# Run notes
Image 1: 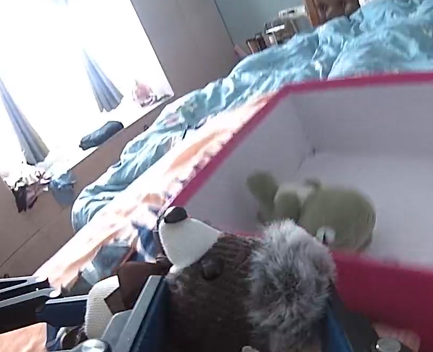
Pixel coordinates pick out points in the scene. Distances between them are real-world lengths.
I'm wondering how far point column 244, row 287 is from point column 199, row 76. 8.8 feet
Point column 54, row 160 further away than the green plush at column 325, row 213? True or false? True
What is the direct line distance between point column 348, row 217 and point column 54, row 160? The distance is about 7.8 feet.
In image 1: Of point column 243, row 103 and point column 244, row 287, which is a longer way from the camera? It would be point column 243, row 103.
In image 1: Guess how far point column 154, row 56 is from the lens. Around 7.7 feet.
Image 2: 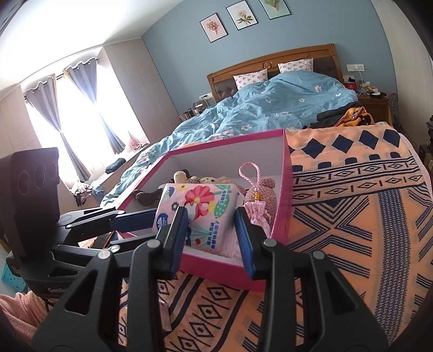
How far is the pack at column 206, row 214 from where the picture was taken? Depth: 0.4 feet.
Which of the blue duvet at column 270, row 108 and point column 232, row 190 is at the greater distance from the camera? The blue duvet at column 270, row 108, I'd say.
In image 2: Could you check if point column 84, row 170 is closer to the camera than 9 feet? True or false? True
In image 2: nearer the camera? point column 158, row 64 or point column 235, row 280 Point column 235, row 280, I think.
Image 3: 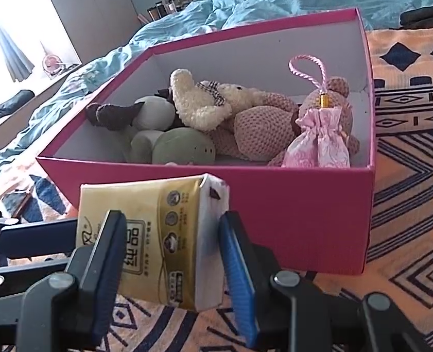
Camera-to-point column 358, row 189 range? It's about 0.5 feet away.
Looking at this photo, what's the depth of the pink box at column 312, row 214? Maybe 0.6 feet.
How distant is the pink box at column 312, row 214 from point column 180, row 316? Roughly 0.4 feet in a straight line.
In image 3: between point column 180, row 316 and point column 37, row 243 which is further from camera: Point column 180, row 316 is the farther one.
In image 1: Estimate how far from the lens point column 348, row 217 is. Maybe 0.8 feet.
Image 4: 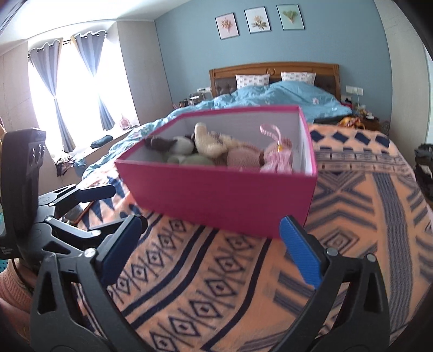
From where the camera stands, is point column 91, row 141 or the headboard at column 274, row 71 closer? Going with the headboard at column 274, row 71.
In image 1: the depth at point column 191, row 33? Roughly 8.3 feet.
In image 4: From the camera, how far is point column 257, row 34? 5.0 feet.
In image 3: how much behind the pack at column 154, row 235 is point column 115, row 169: It's 0.3 feet farther away.
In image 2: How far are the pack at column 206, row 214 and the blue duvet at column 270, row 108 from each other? Best guess: 3.7 feet.
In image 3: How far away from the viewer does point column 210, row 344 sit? Maybe 0.7 feet.
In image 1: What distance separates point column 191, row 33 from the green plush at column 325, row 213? Somewhere around 8.6 feet.
